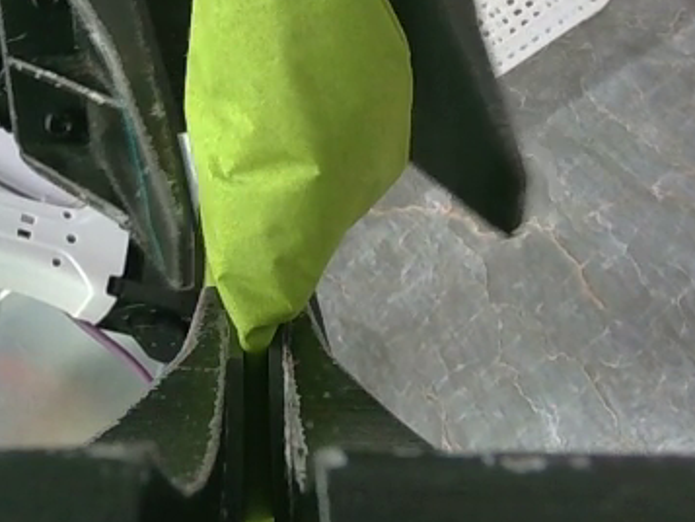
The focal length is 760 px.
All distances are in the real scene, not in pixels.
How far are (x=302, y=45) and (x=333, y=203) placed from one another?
0.02 m

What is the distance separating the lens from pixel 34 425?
2.466ft

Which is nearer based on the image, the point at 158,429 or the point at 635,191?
the point at 158,429

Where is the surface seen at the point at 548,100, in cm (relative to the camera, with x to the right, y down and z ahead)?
(13.7, -11.1, 53.3)

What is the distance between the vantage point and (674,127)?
1.544 feet

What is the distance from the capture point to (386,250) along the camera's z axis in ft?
1.86

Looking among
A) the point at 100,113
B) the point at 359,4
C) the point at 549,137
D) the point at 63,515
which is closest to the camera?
the point at 63,515

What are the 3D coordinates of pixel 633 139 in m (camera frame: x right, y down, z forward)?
(0.175, -0.076, 0.483)

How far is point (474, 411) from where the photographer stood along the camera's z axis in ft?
1.56

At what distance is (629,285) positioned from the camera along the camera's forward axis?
0.45 m

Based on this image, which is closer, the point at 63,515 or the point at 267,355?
the point at 63,515

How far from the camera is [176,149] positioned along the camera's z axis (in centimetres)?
13.0

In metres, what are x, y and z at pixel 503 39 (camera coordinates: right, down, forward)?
(0.106, -0.152, 0.525)

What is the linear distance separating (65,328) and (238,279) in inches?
29.02

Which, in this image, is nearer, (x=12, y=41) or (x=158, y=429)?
(x=158, y=429)

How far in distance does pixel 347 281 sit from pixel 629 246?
0.20 meters

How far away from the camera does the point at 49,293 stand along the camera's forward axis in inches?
18.79

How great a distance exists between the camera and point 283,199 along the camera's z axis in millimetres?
104

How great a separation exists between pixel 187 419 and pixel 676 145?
0.44 metres

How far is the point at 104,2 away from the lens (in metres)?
0.13

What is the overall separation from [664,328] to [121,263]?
0.32 meters

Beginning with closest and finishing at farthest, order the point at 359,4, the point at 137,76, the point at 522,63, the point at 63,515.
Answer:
the point at 63,515
the point at 359,4
the point at 137,76
the point at 522,63

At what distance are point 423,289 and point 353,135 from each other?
43.0 cm
